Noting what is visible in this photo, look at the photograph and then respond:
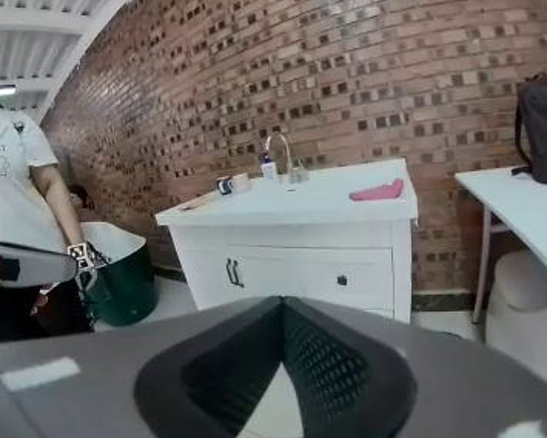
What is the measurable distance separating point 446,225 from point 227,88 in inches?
52.37

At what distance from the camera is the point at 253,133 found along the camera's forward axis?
1185 millimetres

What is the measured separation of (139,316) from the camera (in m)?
1.634

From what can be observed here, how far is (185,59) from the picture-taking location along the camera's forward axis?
1.197m

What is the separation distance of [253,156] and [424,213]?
914mm

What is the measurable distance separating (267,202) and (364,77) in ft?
2.260

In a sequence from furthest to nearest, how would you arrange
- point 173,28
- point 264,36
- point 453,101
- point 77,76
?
point 77,76
point 173,28
point 264,36
point 453,101

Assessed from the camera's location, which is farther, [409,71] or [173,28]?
[173,28]

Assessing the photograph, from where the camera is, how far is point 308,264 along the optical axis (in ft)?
2.480

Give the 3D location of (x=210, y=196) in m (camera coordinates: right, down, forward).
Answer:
(-0.345, -0.117, 1.247)

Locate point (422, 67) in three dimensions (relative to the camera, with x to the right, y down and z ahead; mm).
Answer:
(622, -611, 728)

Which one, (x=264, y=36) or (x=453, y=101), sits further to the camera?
(x=264, y=36)

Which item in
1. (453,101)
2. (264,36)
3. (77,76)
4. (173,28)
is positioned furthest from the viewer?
(77,76)

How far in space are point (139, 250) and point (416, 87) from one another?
1893mm

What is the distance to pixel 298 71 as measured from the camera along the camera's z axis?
3.143 feet

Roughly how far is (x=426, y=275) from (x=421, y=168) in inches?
21.93

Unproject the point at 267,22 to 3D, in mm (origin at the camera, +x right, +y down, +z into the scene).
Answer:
(-41, -971, 914)

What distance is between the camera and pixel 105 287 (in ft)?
4.717

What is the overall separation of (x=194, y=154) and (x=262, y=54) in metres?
0.750

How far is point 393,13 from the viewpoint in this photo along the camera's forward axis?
0.678 m

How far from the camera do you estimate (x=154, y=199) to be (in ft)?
5.888

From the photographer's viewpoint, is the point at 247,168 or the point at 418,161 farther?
the point at 247,168

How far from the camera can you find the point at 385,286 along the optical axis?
65.6cm
